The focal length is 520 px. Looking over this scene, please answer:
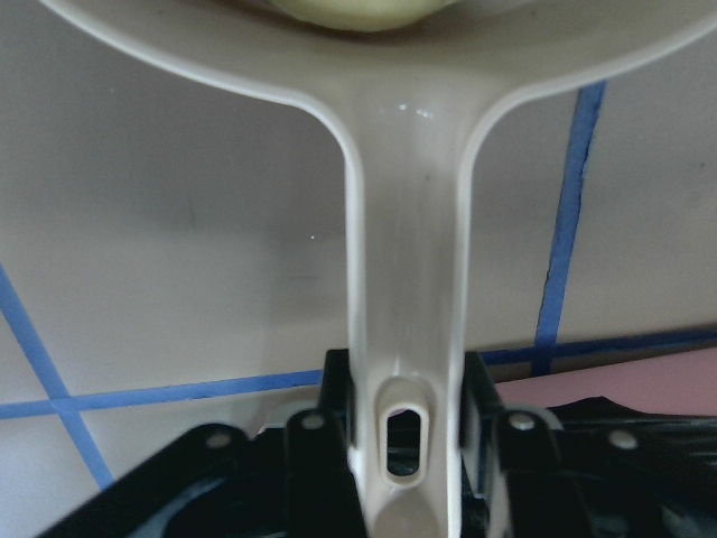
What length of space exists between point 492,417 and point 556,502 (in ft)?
0.104

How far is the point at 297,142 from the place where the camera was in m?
0.185

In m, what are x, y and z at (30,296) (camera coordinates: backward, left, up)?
(-0.202, 0.130, -0.011)

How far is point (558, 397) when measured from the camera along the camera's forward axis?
0.777 ft

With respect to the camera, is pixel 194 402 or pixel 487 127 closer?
pixel 487 127

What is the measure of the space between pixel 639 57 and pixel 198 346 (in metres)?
0.188

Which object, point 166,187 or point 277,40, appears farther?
point 166,187

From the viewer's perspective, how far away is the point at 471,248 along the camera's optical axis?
0.699ft

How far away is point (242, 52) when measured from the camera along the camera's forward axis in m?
0.134

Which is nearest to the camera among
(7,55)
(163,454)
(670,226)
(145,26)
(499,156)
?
(163,454)

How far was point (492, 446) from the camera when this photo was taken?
10.4cm

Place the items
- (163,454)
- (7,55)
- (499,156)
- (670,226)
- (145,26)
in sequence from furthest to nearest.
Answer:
(670,226), (499,156), (7,55), (145,26), (163,454)

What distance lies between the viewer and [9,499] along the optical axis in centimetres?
25.0

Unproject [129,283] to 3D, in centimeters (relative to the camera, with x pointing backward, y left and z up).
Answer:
(-20.4, 9.2, -0.6)

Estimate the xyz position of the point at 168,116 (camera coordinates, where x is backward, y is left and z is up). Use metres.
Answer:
(-0.176, 0.066, 0.052)

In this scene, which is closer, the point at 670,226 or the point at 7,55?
the point at 7,55

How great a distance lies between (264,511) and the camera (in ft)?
0.336

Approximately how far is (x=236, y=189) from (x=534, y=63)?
0.110 m

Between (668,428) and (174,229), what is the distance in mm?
215

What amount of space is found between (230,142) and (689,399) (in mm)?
223

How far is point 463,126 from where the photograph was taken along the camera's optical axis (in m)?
0.135

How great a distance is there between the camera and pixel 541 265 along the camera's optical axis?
220mm

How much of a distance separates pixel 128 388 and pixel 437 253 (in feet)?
0.528
